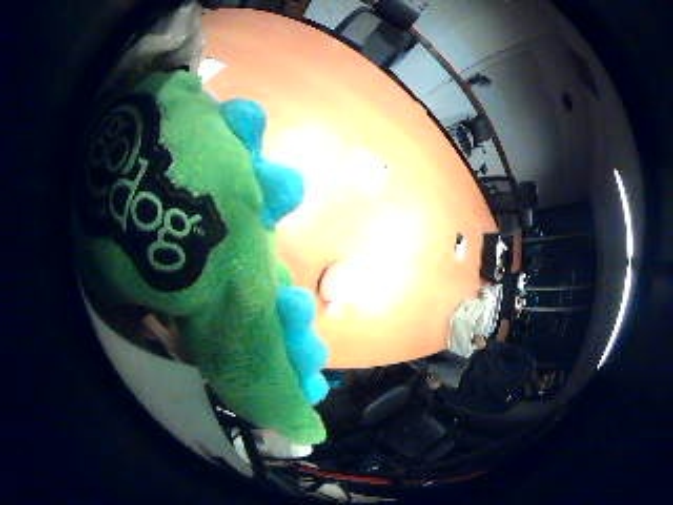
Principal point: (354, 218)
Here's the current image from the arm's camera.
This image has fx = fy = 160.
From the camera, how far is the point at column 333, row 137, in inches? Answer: 20.1 inches
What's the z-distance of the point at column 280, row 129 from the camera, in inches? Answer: 16.6 inches
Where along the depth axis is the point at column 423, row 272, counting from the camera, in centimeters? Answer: 66.2 centimeters
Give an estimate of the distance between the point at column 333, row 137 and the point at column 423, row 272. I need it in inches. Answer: 26.7 inches
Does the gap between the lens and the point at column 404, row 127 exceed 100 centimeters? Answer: no
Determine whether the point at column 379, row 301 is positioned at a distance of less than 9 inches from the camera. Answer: no
